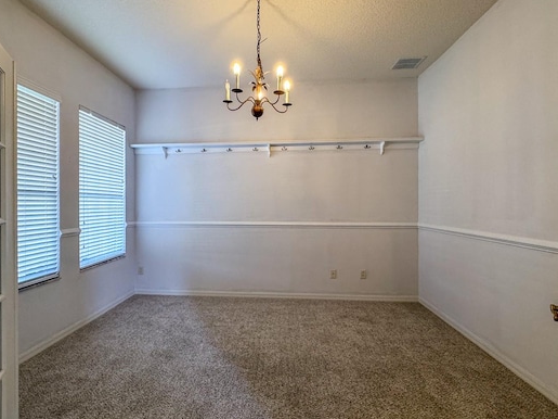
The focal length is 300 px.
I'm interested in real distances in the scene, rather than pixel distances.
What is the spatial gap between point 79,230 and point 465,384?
3540 millimetres

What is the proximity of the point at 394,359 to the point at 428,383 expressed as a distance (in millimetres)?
344

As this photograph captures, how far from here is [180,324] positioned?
10.0 ft

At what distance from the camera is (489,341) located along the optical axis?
2.64 metres

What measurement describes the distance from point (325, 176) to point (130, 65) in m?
2.71

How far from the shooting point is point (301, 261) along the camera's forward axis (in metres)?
4.06

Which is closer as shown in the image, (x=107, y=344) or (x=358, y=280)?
(x=107, y=344)

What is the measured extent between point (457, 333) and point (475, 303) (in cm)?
38

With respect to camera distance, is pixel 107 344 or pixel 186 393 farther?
pixel 107 344

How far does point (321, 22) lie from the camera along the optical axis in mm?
2706

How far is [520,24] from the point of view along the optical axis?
238 cm

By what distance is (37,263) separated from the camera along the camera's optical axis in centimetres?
238

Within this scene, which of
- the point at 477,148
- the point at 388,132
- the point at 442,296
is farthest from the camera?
the point at 388,132

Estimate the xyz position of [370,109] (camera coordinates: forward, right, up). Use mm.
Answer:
(4053, 1159, 1297)

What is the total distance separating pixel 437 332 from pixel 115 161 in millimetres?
4059

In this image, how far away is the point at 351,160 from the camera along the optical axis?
4035mm

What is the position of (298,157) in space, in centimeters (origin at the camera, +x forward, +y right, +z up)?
(405, 24, 68)

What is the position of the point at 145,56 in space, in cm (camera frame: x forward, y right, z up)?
(319, -146, 165)

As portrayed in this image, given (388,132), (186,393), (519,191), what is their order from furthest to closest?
(388,132), (519,191), (186,393)

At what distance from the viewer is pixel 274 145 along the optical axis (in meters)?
4.04

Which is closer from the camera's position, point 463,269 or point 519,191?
point 519,191

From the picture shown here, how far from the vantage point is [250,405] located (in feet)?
5.92

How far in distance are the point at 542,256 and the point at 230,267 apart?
314 centimetres
